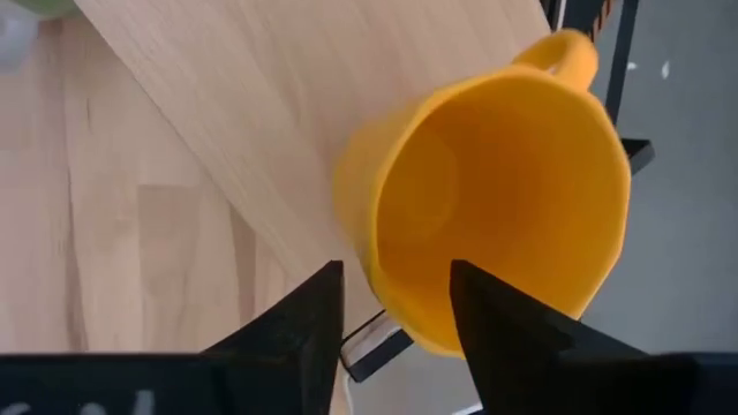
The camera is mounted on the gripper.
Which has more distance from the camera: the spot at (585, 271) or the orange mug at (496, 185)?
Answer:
the orange mug at (496, 185)
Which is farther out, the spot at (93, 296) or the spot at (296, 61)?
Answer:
the spot at (93, 296)
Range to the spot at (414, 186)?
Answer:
198 millimetres
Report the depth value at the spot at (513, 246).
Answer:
159 millimetres
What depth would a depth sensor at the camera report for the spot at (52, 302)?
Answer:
296 millimetres
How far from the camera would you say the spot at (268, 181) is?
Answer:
189 millimetres
